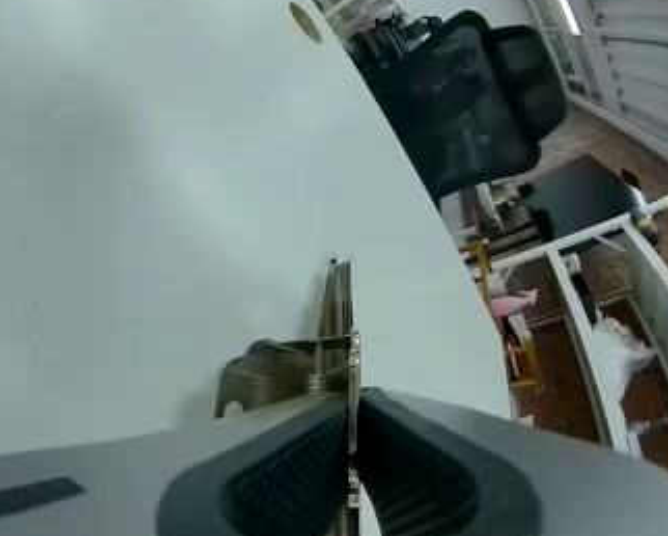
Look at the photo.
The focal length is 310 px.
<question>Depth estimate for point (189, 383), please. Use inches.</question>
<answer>4.6 inches.</answer>
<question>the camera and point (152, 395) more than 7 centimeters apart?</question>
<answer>Yes.</answer>
